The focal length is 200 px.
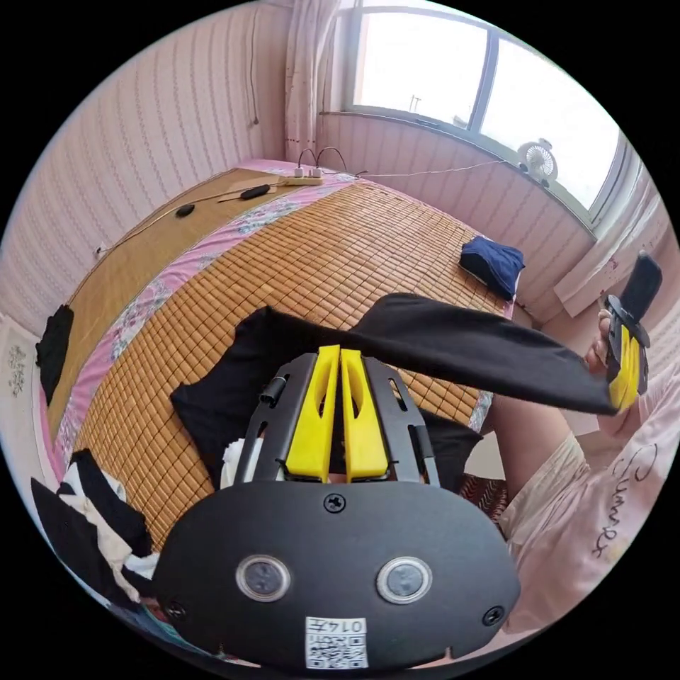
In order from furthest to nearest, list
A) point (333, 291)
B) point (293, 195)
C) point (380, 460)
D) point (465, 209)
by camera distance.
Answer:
point (465, 209), point (293, 195), point (333, 291), point (380, 460)

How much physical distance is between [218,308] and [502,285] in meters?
0.860

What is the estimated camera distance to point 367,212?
0.703 m

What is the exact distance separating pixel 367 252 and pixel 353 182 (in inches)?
24.91

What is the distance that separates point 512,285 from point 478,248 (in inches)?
6.80

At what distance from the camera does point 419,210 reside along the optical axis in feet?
2.482

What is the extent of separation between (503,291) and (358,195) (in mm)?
744

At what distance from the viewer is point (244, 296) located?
489mm

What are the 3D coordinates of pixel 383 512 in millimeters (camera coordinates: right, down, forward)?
(11, 46, 43)

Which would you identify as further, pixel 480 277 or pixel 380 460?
pixel 480 277

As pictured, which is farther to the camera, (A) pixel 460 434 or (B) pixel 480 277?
(B) pixel 480 277

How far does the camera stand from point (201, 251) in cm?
57.1

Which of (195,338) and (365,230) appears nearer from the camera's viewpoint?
(195,338)

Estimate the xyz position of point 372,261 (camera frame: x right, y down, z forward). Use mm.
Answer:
(89, -260, 570)

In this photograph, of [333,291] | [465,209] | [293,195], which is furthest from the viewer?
[465,209]

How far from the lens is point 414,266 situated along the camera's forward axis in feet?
1.878

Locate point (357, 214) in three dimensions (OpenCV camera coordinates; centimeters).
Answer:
(5.7, -52.7, 69.1)

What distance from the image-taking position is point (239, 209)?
27.51 inches

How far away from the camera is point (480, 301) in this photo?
534 mm

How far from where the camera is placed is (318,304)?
0.488 metres

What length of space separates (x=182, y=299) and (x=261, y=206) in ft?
1.776

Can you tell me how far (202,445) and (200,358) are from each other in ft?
0.669

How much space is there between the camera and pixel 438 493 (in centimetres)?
4.7
